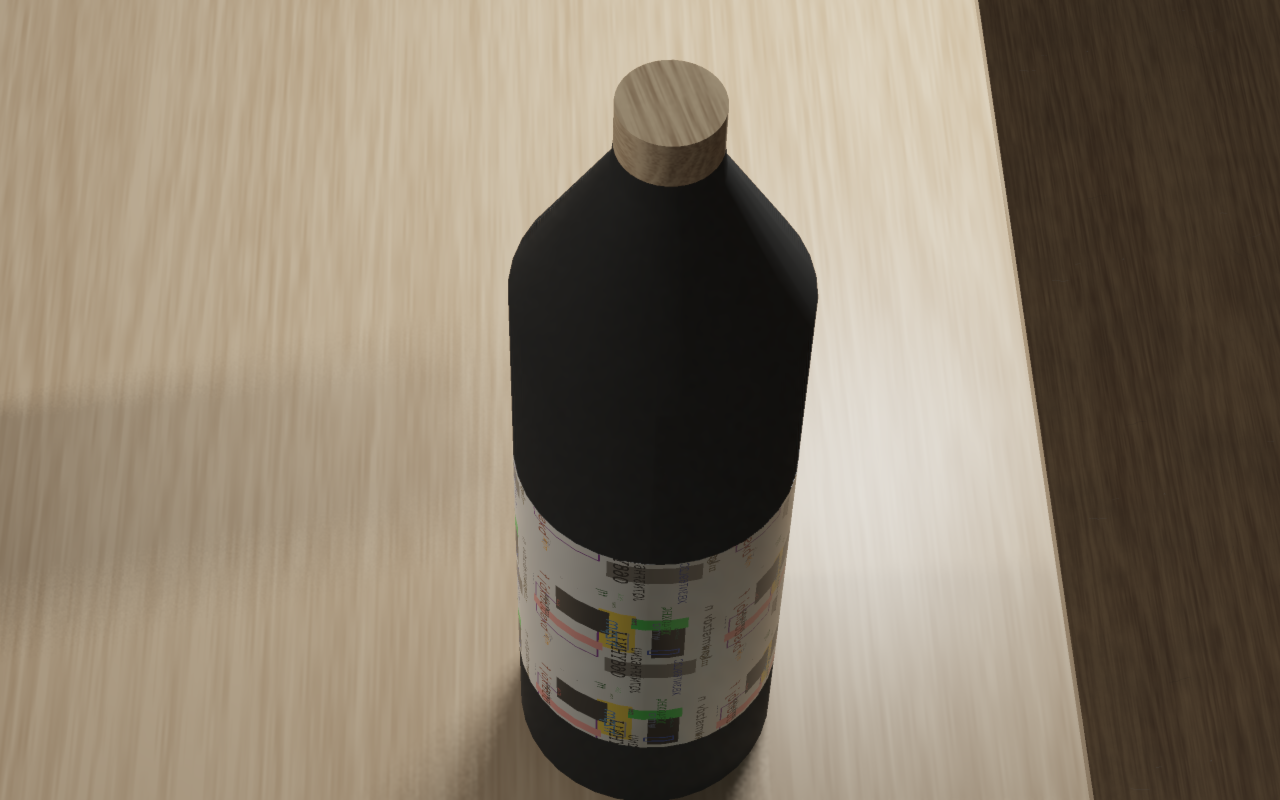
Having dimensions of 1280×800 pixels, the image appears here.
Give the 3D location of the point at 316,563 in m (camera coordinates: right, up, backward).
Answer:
(-0.118, -0.060, -0.970)

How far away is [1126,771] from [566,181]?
0.940 m

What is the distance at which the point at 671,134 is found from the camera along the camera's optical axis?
68.3cm

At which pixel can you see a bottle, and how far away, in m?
(656, 447), 0.741 m

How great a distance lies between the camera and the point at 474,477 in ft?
3.260

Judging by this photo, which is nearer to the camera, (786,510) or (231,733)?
(786,510)

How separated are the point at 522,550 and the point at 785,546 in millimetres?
83

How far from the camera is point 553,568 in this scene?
81.7cm

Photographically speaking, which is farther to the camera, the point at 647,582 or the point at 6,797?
the point at 6,797

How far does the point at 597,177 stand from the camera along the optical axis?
0.715 m

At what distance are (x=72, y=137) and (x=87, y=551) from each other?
201mm

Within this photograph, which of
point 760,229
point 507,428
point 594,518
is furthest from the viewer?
point 507,428

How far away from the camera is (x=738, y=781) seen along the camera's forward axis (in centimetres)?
92.3

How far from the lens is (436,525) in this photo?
3.218 feet

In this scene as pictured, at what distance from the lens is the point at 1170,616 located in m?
1.941

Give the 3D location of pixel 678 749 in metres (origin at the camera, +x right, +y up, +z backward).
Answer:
(0.013, -0.117, -0.889)

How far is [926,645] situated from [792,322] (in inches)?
9.92

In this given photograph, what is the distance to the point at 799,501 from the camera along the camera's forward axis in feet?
3.249
